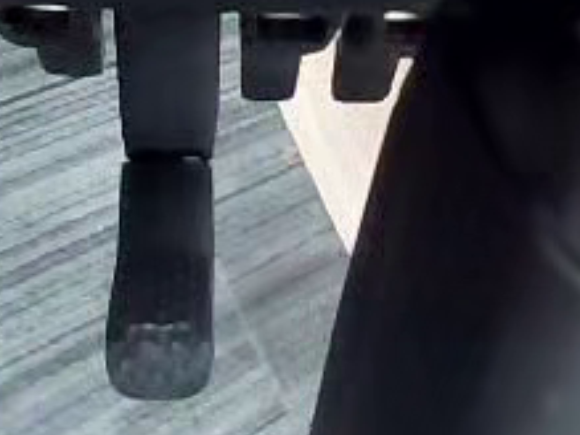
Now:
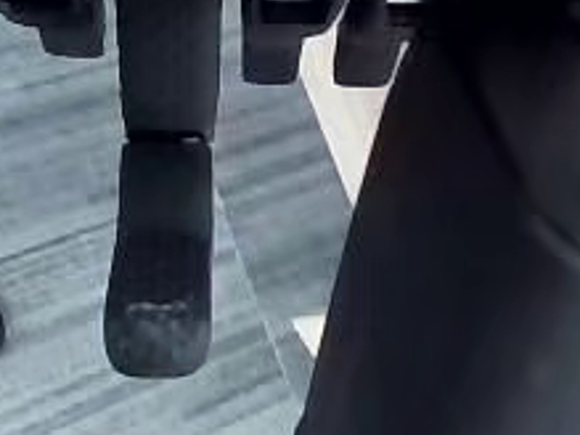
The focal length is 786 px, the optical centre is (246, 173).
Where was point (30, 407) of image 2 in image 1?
out of view
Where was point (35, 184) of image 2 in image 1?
out of view
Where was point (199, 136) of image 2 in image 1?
on the gripper
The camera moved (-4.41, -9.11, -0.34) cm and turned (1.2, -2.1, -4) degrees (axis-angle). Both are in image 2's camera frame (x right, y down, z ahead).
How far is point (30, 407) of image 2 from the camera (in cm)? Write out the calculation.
Same point in image 1: out of view, so can't triangulate
Depth ≈ 56.1 cm
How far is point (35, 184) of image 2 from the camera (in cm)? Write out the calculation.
Same point in image 1: out of view, so can't triangulate
Depth ≈ 58.6 cm
